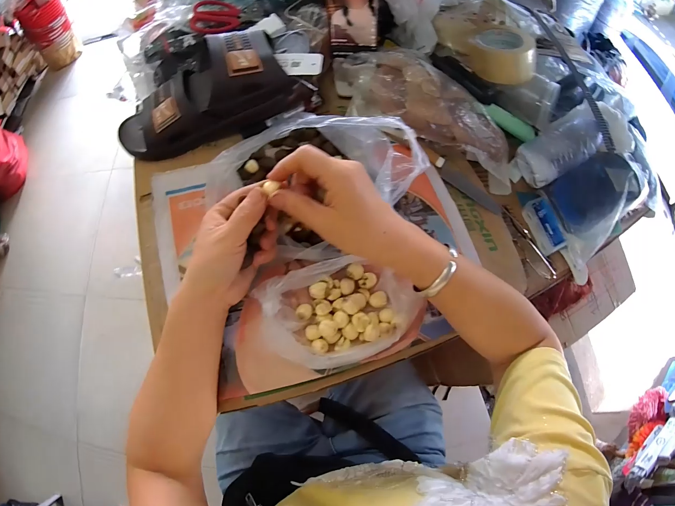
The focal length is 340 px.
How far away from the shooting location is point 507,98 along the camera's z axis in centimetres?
46.0

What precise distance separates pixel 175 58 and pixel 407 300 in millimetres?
443

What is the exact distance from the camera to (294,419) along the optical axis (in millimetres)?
537

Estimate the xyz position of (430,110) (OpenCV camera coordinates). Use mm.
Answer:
(123, -175, 386)

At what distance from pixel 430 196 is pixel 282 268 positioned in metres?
0.20

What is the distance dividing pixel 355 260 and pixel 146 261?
0.801 feet

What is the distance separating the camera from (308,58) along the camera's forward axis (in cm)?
36.5

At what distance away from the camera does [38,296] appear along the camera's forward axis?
0.90 meters

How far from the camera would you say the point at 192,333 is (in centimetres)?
27.0

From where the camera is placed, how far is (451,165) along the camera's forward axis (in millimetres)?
432

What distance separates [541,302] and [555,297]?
0.107 ft

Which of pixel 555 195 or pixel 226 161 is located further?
pixel 555 195

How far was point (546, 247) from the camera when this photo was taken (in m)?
0.41

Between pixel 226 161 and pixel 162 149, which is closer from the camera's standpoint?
pixel 226 161

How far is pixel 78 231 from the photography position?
106.5cm

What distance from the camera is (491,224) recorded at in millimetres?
404

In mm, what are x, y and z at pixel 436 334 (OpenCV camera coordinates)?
(111, 90, 351)

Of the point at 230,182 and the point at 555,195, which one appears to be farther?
the point at 555,195

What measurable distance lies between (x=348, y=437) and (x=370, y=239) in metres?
0.37

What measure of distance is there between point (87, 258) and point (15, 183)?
64.5cm

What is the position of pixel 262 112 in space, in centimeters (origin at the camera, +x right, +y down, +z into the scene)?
(-9.3, -18.1, 39.6)

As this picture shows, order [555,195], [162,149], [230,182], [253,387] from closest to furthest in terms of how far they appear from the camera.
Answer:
[253,387], [230,182], [162,149], [555,195]

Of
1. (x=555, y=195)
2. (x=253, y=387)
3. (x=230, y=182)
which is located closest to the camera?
(x=253, y=387)
